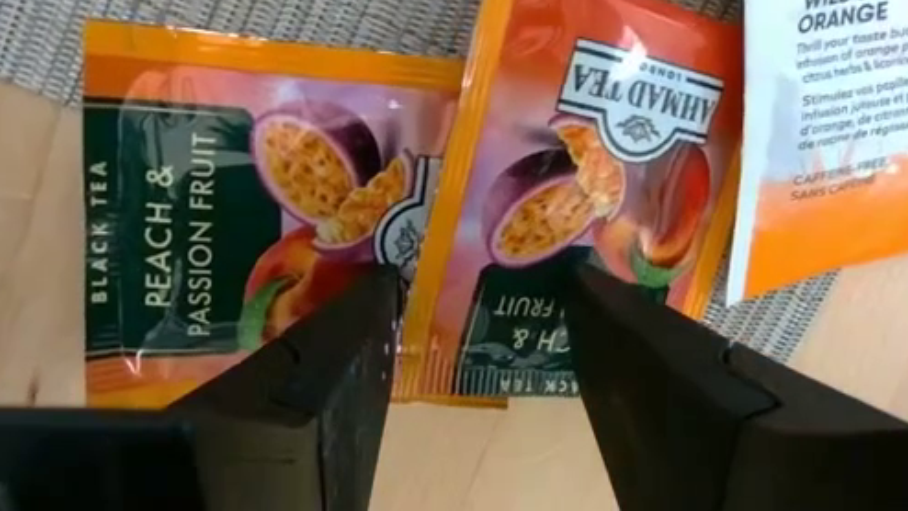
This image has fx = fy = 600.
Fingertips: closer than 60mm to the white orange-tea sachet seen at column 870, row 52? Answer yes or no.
no

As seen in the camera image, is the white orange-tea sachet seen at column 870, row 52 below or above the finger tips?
above

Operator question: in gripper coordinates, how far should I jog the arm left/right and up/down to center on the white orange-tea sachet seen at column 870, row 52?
right by 75mm, then up by 41mm

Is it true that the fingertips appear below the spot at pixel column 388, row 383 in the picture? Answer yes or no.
no

